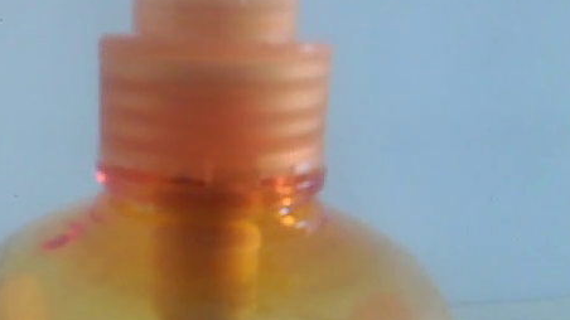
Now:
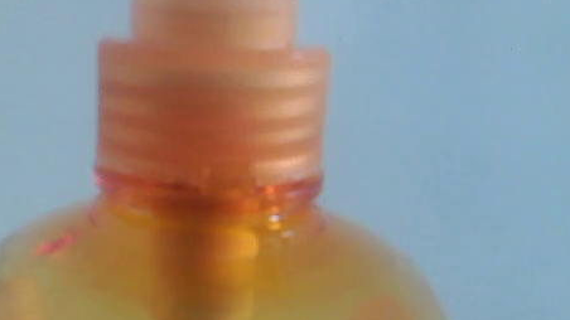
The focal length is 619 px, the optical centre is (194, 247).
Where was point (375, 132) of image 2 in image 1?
[47, 95]
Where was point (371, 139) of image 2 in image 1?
[45, 102]
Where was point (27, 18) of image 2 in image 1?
out of view
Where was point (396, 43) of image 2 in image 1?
out of view
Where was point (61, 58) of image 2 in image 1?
out of view
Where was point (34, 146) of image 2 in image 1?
out of view
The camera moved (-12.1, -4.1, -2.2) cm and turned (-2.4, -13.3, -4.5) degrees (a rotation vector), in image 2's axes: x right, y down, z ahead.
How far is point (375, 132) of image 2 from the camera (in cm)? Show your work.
In image 1: (47, 95)
Lens distortion: small
Without the rotation = (47, 95) rotated by (2.4, 13.3, 4.5) degrees = (206, 66)
Shift in x = 206 − 375 = -169 px
Pixels from centre = 206 − 194 = 12 px
Depth = (focal length × move right − pixels from centre × move ahead) / shift = (619 × (-12.1) − 12 × (-2.2)) / (-169) = (-7489.9 − (-26.4)) / (-169) = -7463.5 / (-169) = 44.2 cm
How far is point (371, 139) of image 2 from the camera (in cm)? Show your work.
In image 1: (45, 102)
Lens distortion: small
Without the rotation = (45, 102) rotated by (2.4, 13.3, 4.5) degrees = (203, 73)
Shift in x = 203 − 371 = -168 px
Pixels from centre = 203 − 194 = 9 px
Depth = (focal length × move right − pixels from centre × move ahead) / shift = (619 × (-12.1) − 9 × (-2.2)) / (-168) = (-7489.9 − (-19.8)) / (-168) = -7470.1 / (-168) = 44.5 cm
